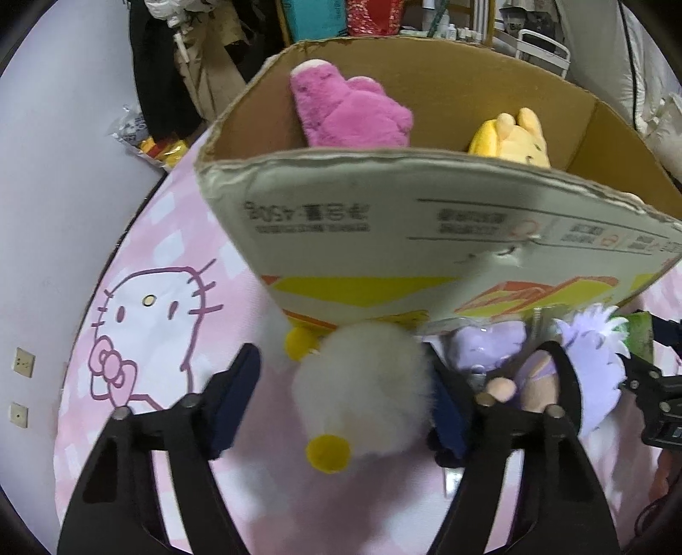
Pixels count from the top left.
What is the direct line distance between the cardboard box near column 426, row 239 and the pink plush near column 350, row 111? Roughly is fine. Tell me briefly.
Roughly 8 cm.
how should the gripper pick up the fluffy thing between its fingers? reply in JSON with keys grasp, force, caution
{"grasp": "close both fingers around the middle of the fluffy body", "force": "gentle, it looks soft", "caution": "avoid catching the purple toy beside it or bumping the box"}
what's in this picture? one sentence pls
A black gripper is over a pale fluffy toy with yellow parts on a pink Hello Kitty cloth, next to an open cardboard box with pink and yellow plush toys inside and a purple toy lying outside it.
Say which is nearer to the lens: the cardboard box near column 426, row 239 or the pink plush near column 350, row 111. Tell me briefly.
That's the cardboard box.
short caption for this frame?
Gripper reaching for a toy beside a box
